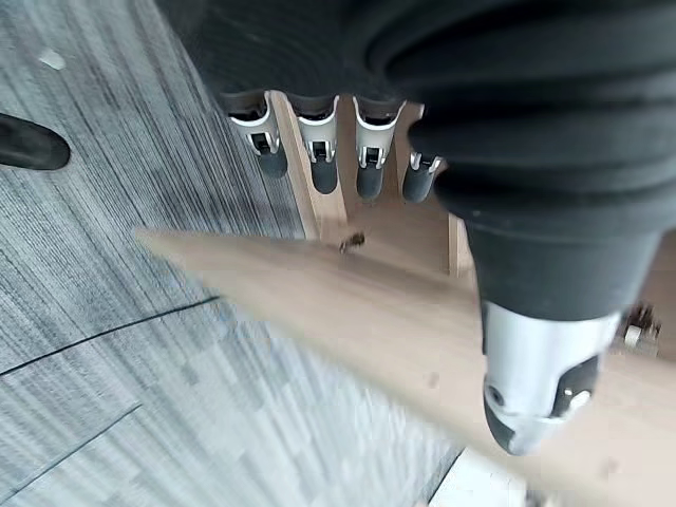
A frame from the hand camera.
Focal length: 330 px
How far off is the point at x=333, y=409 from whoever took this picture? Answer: 123.4 centimeters.
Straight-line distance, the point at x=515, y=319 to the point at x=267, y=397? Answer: 100.7 centimeters.
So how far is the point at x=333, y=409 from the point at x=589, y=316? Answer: 128.1 centimeters.
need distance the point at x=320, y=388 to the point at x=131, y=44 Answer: 101.8 centimeters.
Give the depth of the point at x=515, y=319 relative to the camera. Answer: 6.8 centimeters.
